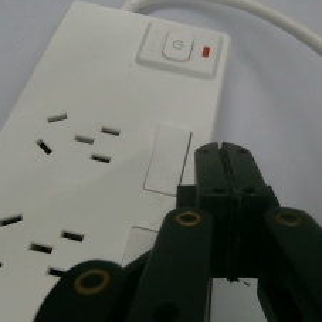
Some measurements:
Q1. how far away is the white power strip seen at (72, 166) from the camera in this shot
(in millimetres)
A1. 120 mm

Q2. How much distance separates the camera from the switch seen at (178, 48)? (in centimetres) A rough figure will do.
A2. 15 cm

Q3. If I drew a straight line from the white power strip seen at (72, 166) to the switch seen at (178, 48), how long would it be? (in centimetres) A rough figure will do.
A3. 7 cm

